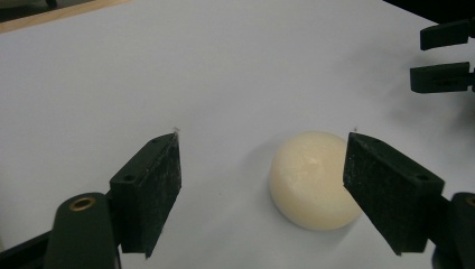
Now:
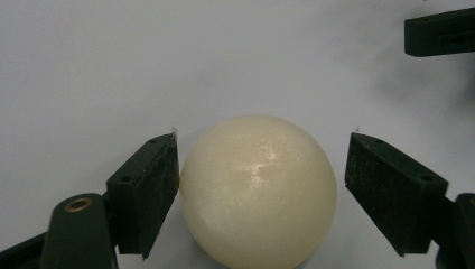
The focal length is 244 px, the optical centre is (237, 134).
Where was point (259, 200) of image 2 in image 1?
[323, 181]
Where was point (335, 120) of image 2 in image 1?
hidden
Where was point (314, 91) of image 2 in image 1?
[344, 117]
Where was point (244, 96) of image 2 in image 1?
[295, 120]
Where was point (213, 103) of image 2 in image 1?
[273, 124]
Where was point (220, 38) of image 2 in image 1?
[272, 77]
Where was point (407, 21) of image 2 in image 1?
[411, 69]
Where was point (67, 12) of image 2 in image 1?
[161, 56]
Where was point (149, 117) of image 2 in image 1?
[231, 132]
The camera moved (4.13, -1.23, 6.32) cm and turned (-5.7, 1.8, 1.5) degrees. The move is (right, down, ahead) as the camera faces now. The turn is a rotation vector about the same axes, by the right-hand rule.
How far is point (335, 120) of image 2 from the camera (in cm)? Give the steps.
Same point in image 1: hidden, so can't triangulate
Depth ~ 15.9 cm
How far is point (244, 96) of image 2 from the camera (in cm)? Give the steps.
Same point in image 1: (295, 120)
Lens distortion: small
Corrected for the turn = (295, 120) rotated by (5.7, -1.8, -1.5) degrees = (287, 94)
Disparity in x = 287 - 244 = 43 px
Pixels from centre = 287 - 237 = 50 px
Depth = (focal length * move right - pixels from centre * move ahead) / disparity = (244 * 4.13 - 50 * 6.32) / 43 = (1007.72 - 316) / 43 = 691.72 / 43 = 16.1 cm
